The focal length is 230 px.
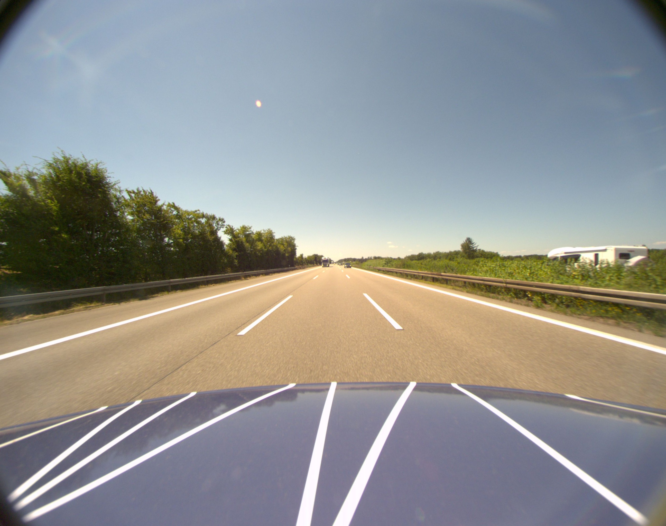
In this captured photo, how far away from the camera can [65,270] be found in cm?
1073

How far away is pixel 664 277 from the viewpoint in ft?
18.5

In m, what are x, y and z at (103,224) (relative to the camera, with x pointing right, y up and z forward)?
(-13.81, 2.44, 13.98)

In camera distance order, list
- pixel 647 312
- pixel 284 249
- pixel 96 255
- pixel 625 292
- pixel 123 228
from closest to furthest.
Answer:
pixel 647 312, pixel 625 292, pixel 96 255, pixel 123 228, pixel 284 249

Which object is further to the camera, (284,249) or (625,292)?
(284,249)

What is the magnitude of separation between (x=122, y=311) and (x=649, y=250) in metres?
28.3

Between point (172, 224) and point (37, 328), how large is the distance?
40.6 ft

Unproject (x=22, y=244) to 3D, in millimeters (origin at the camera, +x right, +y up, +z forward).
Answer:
(-13180, 874, 9884)

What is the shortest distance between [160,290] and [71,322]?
9.12 meters

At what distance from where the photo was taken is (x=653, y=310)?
4.72 meters

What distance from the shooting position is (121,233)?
1392cm

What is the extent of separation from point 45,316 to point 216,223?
17942 millimetres

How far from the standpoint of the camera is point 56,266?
35.7 feet

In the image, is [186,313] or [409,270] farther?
[409,270]

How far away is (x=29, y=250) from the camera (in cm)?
971

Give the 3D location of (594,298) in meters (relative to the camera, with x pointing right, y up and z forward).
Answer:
(6.45, -0.83, 5.80)

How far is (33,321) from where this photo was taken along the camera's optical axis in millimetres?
7674

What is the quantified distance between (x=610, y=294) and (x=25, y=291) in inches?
829

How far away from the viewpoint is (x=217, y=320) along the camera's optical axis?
280 inches

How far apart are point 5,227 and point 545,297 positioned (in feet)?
65.0

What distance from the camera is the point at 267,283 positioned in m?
20.5

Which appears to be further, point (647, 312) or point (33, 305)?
point (33, 305)

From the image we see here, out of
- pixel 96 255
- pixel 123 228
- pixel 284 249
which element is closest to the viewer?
pixel 96 255
